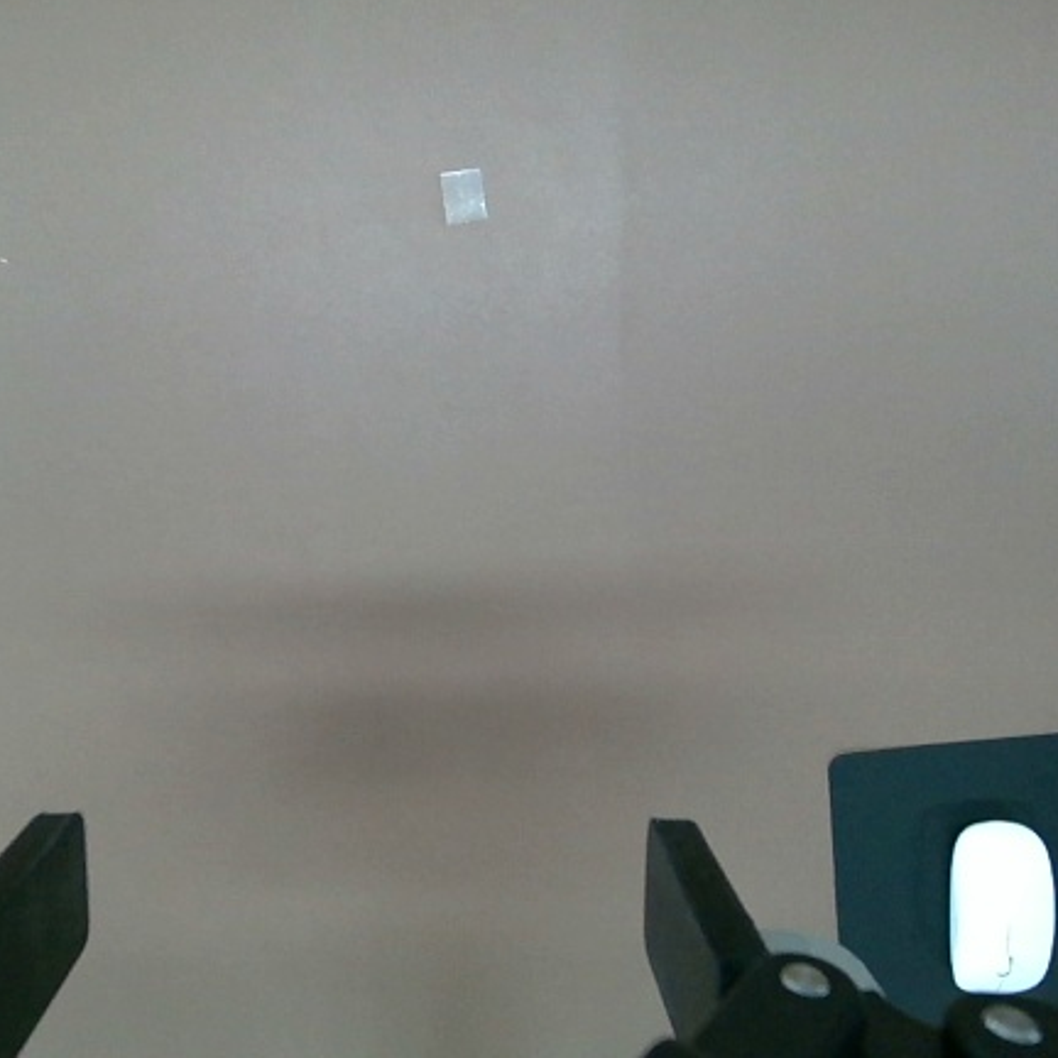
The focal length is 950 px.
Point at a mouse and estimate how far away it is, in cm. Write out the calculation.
Location: (1002, 904)
Edge pixels: (951, 907), (1054, 907)
Span in the image = 1054 - 951 = 103 px
Actual span ≈ 5.9 cm
Depth = focal length · actual span / span in the image = 950 · 5.9 / 103 = 54.4 cm
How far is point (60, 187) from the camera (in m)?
0.564
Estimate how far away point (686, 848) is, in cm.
13.4
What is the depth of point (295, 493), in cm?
58.0
